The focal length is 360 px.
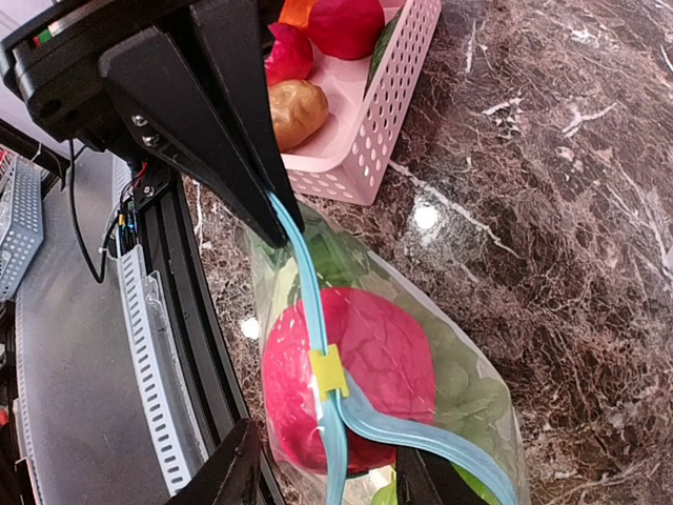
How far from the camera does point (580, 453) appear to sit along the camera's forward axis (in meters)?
0.170

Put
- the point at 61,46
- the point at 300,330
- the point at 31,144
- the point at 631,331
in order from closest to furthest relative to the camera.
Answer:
the point at 61,46 < the point at 300,330 < the point at 631,331 < the point at 31,144

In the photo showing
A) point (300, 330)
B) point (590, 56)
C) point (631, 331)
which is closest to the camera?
point (300, 330)

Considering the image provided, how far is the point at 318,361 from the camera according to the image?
93mm

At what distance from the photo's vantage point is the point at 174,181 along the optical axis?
40.7 centimetres

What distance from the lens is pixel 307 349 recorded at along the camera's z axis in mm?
102

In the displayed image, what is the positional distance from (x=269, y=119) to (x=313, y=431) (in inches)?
3.61

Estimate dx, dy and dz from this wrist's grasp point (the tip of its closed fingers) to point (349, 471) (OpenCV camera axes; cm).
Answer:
(0.6, 1.1, -0.3)

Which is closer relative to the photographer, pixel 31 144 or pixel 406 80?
pixel 406 80

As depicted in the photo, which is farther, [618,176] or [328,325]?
[618,176]

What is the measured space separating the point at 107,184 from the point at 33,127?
9.79 inches

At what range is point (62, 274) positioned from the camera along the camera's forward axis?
0.470 metres

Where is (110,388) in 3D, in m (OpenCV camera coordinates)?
(-0.251, 0.157, 0.347)

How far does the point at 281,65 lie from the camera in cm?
33.0

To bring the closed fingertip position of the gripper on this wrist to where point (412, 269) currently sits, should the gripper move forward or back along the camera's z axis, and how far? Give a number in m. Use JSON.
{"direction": "forward", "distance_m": 0.167}

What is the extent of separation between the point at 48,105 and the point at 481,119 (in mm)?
301

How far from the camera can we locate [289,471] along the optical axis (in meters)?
0.244

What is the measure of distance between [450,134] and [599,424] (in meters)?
0.253

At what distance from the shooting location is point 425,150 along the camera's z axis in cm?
28.8

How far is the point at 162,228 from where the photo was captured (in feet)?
1.297

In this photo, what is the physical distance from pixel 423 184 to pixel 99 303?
40.9 cm

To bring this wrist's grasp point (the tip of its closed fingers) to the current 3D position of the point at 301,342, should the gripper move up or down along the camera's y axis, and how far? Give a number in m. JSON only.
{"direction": "up", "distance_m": 0.025}

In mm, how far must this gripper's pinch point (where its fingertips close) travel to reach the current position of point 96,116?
131

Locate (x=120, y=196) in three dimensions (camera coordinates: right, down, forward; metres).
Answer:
(-0.277, -0.076, 0.425)

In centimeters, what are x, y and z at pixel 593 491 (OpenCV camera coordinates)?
(17.7, 15.8, 15.6)

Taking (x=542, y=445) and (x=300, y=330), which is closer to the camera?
(x=300, y=330)

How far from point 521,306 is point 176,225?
1.141 feet
